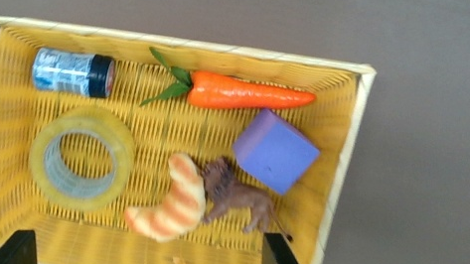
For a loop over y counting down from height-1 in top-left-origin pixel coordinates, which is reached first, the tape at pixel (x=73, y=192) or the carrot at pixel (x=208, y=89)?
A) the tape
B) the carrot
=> A
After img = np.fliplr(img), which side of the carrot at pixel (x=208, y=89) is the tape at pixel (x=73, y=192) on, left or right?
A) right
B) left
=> A
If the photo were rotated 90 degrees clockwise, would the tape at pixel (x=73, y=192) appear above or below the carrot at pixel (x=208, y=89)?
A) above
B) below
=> A
